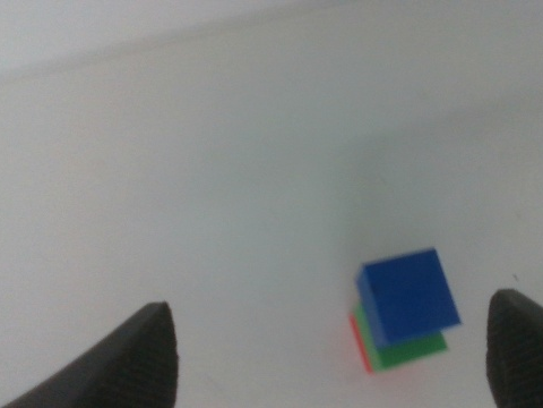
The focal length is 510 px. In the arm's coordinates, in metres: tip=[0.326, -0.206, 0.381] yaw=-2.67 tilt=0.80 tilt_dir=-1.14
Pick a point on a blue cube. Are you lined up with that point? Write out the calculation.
Blue cube: at (408, 296)
Spot straight below the gripper: (323, 404)
Gap right in the picture ≈ 0.054 m
Gap up in the picture ≈ 0.055 m
Picture right, in the arm's axes = (cos(yaw), sin(yaw)) = (cos(-2.67), sin(-2.67)) = (-0.891, -0.454)
Picture up, in the arm's axes = (-sin(yaw), cos(yaw)) = (0.454, -0.891)
Move = gap right × picture right + gap up × picture up = 0.054 × (-0.891, -0.454) + 0.055 × (0.454, -0.891) = (-0.023, -0.074) m
Goal = tip + move = (0.326, -0.206) + (-0.023, -0.074) = (0.303, -0.280) m
Length of the move = √((-0.023)² + (-0.074)²) = 0.077 m
Lined up (within 0.02 m)? 0.077 ≥ 0.02, so no
